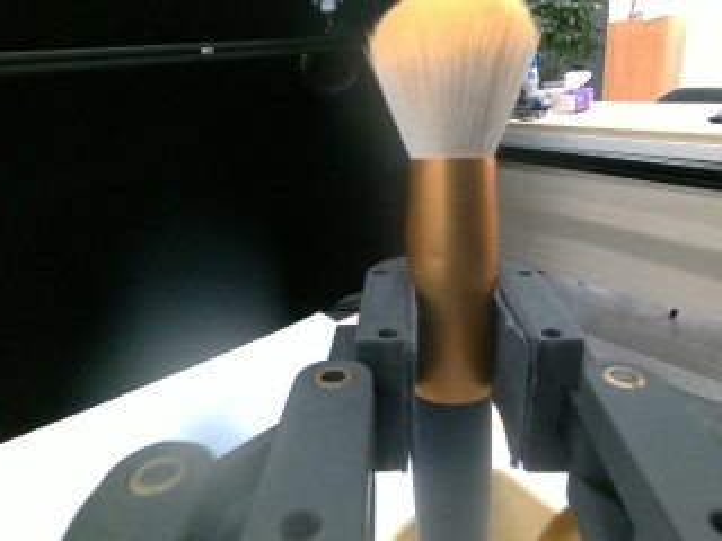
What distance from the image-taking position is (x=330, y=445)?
5.7cm

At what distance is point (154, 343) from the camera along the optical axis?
1.28 metres

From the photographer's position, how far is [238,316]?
1387mm

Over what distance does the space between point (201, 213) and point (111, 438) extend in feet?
2.87

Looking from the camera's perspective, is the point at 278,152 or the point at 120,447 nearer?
the point at 120,447

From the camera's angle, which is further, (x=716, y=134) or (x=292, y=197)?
(x=292, y=197)

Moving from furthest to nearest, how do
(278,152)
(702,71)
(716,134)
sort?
(702,71)
(278,152)
(716,134)

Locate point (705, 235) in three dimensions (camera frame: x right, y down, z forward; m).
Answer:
(0.874, -0.089, 1.165)

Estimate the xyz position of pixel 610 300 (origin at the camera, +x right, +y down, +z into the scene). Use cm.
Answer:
(92.9, 11.4, 174.6)

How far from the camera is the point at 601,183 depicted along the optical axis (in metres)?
1.34

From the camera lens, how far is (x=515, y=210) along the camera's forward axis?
162.1cm

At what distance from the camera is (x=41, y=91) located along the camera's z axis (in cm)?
104.5

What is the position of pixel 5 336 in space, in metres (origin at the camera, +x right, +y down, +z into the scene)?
(-0.765, 0.144, 1.129)

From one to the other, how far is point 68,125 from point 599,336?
5.209 feet

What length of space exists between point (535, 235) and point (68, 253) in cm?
131.2

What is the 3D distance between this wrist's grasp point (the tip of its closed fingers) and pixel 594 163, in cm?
100.2

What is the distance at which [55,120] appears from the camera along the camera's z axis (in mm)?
1069

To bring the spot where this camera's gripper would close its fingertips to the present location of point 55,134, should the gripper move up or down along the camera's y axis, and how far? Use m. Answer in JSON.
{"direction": "up", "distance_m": 0.291}

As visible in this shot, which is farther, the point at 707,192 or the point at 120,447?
the point at 707,192

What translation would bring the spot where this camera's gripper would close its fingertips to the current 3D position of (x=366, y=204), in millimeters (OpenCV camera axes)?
(2, -210, 1394)

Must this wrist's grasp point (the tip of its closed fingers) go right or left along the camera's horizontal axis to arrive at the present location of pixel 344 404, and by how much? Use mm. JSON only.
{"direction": "left", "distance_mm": 21}

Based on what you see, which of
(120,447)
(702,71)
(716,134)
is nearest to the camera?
(120,447)

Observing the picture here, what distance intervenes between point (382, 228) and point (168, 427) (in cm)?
110.7

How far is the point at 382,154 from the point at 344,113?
0.529 feet

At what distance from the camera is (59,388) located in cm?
120.3

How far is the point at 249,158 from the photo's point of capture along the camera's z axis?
129.9 cm

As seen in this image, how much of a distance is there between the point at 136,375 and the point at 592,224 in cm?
131.9
